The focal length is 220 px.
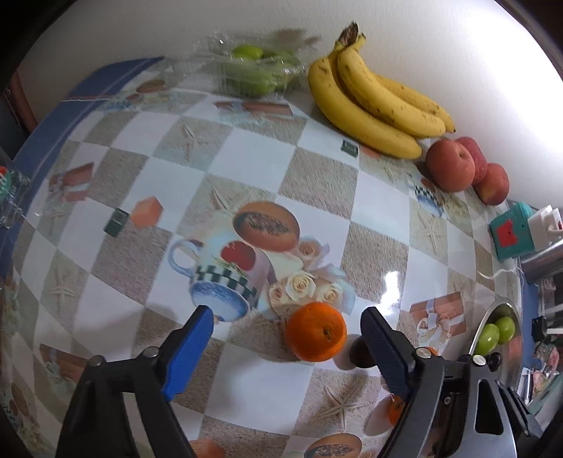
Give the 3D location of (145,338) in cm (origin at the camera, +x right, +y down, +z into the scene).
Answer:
(-10.2, 6.5, 12.4)

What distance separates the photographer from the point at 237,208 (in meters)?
0.17

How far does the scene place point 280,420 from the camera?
12.2 cm

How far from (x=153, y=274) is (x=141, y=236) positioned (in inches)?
1.33

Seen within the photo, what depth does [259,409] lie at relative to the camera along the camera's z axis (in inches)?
4.82

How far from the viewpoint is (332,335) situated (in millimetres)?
119

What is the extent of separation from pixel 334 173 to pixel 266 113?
10.6cm

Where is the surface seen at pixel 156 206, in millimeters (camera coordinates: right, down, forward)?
(-107, -35, 156)

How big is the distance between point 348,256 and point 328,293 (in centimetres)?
3.5

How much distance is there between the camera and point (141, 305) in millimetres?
131

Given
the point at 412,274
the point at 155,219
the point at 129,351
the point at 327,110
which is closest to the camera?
the point at 129,351

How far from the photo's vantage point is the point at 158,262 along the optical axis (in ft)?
0.47

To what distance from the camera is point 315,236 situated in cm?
17.1

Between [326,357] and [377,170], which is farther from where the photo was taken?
[377,170]

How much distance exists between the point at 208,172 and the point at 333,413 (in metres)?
0.22

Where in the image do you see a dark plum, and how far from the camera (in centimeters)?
(357, 352), 13.5 centimeters

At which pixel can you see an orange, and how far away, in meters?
(316,331), 0.118 meters

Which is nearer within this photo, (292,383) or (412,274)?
(292,383)

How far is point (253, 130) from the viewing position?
194 millimetres
